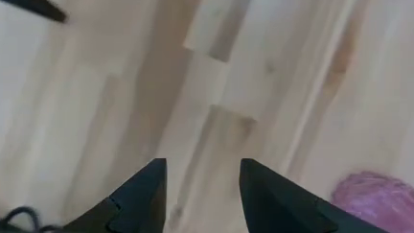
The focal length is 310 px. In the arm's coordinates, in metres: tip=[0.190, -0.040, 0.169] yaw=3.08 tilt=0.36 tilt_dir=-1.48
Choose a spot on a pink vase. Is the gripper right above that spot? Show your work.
Pink vase: pixel (392, 207)
Spot straight below the gripper: (201, 140)
Gap right in the image ≈ 0.177 m
Gap up in the image ≈ -0.062 m
Image right, in the arm's axes = (cos(yaw), sin(yaw)) = (cos(3.08), sin(3.08)) = (-0.998, 0.062)
Image up, in the arm's axes = (-sin(yaw), cos(yaw)) = (-0.062, -0.998)
Move = gap right × image right + gap up × image up = 0.177 × (-0.998, 0.062) + (-0.062) × (-0.062, -0.998) = (-0.173, 0.073) m
Goal = tip + move = (0.190, -0.040) + (-0.173, 0.073) = (0.017, 0.033) m
Distance to move = √((-0.173)² + 0.073²) = 0.188 m
Lined up (within 0.02 m)? 0.188 ≥ 0.02, so no
